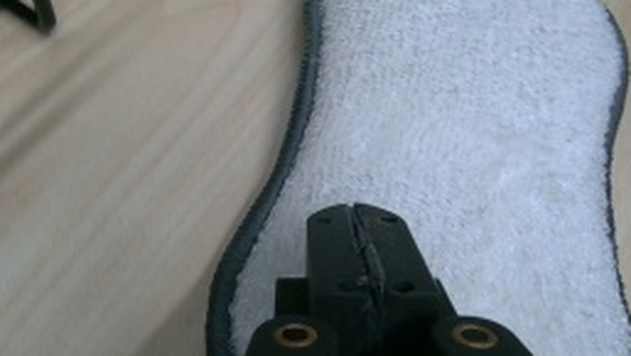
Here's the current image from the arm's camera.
[request] depth from camera for point (222, 160)
[reply] 13.9 centimeters
[request] Compute the depth of point (67, 146) in camera coordinates.
[reply] 13.3 centimeters
[request] How far does point (592, 317) sit from point (222, 160)?
[reply] 9.5 centimeters
[request] Depth of point (114, 300) minus depth of point (433, 300)?
[reply] 4.2 centimeters
[request] I want to know how far point (443, 30) is from the camera.
[reply] 16.3 centimeters
